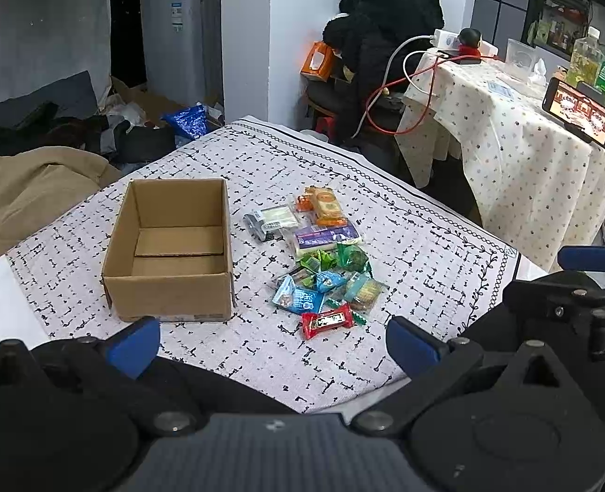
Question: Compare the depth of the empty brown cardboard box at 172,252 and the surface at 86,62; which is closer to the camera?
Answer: The empty brown cardboard box at 172,252

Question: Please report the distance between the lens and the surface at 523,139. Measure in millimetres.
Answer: Approx. 487 millimeters

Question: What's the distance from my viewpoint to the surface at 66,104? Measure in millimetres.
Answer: Approx. 1474 millimeters

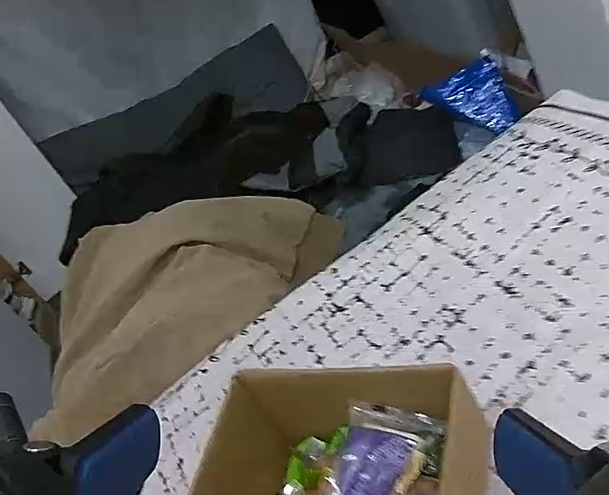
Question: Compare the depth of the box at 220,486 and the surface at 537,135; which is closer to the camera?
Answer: The box at 220,486

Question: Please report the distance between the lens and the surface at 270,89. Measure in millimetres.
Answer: Approx. 1871 millimeters

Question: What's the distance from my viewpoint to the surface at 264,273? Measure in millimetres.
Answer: Approx. 812 millimeters

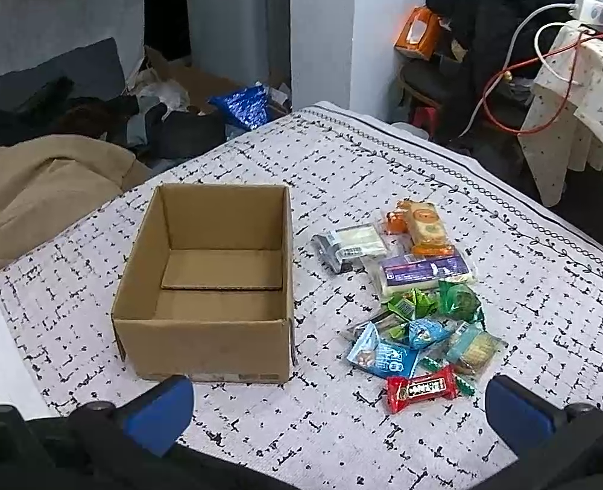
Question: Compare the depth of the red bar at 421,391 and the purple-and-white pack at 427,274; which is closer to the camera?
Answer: The red bar

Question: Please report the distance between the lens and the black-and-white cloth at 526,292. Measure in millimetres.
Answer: Approx. 482 millimeters

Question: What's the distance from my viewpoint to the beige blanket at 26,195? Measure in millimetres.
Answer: Approx. 718 millimeters

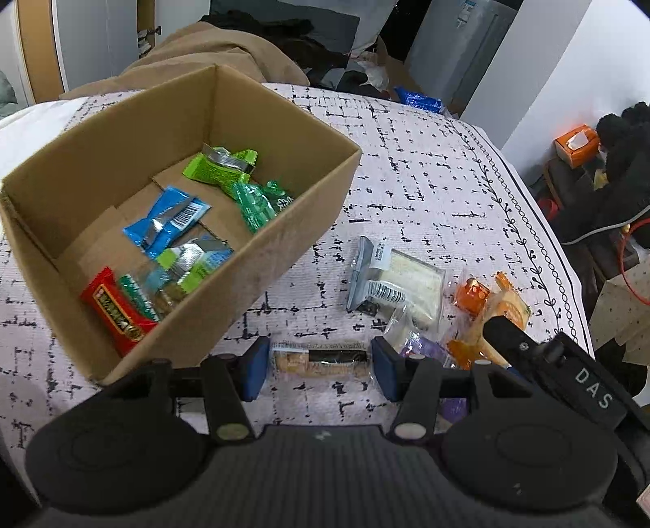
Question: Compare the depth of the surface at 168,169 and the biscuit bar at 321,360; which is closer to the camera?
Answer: The biscuit bar at 321,360

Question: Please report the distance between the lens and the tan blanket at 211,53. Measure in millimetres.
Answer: Approx. 505 millimeters

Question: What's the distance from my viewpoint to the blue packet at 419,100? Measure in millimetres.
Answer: Approx. 914 millimeters

